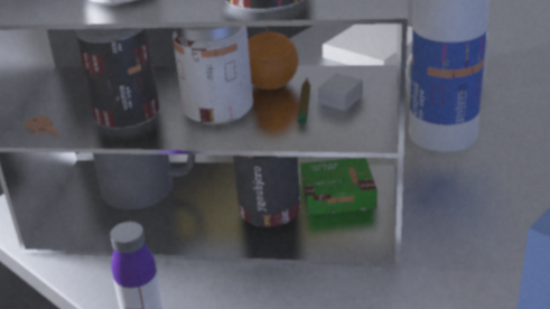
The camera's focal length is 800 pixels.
Question: Range to the box @ <338, 186>? Give it in centimeters. Return JSON.
Answer: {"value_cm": 93}

Question: The jar @ <213, 73> and the block @ <341, 92>: distance? Give it in centimeters. Return JSON.
Answer: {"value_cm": 14}

Question: Distance of the block @ <341, 92> from the lens? Give it in centimeters. Return JSON.
Answer: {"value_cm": 85}

Question: Quick one: depth of the jar @ <213, 73>? Give it in centimeters. Return JSON.
Answer: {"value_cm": 81}

Question: Tell me: the surface at <316, 61> or the surface at <418, 110>, which is nearer the camera? Return JSON.
Answer: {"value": "surface at <418, 110>"}

Question: How much farther from the camera is the surface at <409, 146> than the surface at <244, 270>? Give it in centimeters. Return JSON.
Answer: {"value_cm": 19}

Question: What's the distance from my viewpoint to the surface at <91, 235>? Give it in centimeters. Return JSON.
Answer: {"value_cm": 93}

Question: What distance is the surface at <450, 96> from the camera at? Give it in centimeters. Return JSON.
Answer: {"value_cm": 99}

